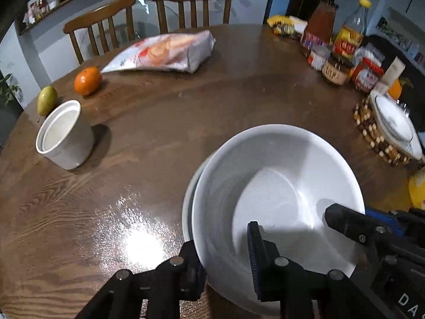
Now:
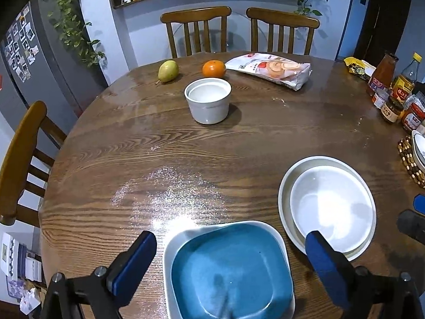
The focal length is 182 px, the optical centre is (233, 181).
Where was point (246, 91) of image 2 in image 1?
[126, 96]
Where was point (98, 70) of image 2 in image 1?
[17, 105]
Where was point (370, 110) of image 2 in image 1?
[307, 74]
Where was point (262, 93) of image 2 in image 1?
[144, 91]
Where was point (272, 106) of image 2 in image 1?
[154, 108]
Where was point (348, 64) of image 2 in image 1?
[272, 24]
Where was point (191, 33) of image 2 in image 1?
[96, 35]
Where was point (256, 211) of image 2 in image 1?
hidden
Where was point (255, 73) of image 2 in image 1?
[135, 66]
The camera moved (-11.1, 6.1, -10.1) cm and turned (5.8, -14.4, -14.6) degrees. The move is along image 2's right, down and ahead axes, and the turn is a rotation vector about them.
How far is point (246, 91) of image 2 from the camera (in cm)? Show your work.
Same point in image 1: (126, 96)
Lens distortion: too large to triangulate
Depth by eye ≈ 39.5 cm
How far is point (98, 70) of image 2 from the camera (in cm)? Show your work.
Same point in image 1: (17, 105)
Lens distortion: too large to triangulate
Depth by eye ≈ 90.0 cm
